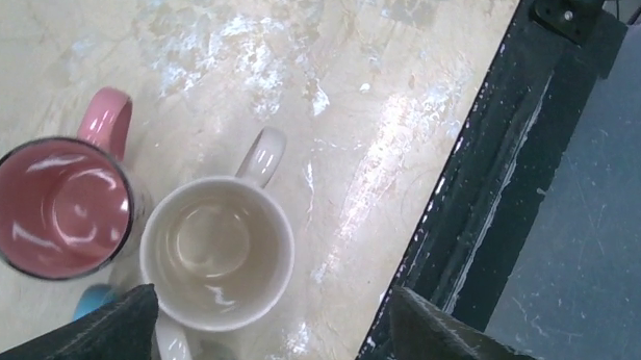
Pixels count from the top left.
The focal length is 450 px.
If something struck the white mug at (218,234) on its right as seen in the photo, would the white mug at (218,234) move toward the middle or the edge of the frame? the edge
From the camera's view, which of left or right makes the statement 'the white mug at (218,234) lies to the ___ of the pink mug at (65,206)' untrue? left
